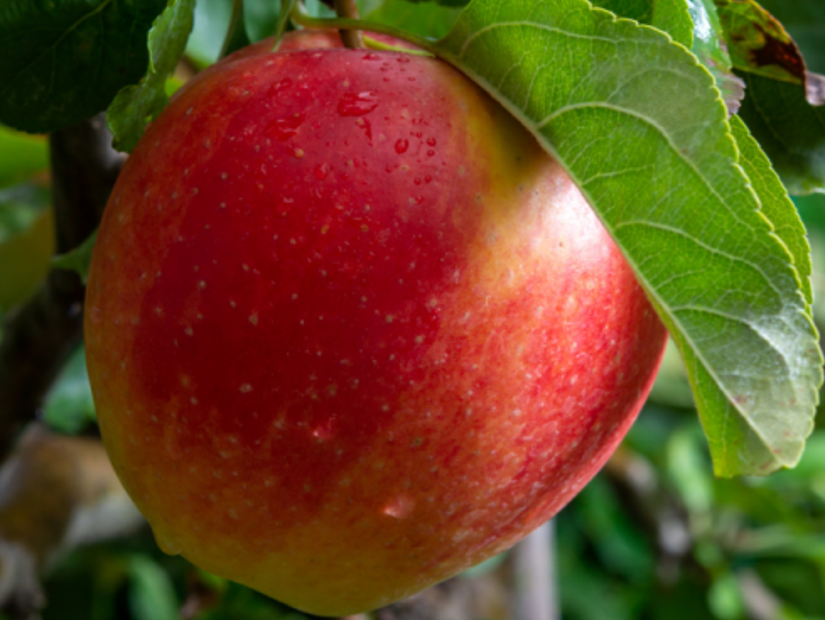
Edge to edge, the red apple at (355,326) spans 0.07 m.
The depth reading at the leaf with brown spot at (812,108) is 0.24 m.
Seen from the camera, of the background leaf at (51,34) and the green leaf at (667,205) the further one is the background leaf.
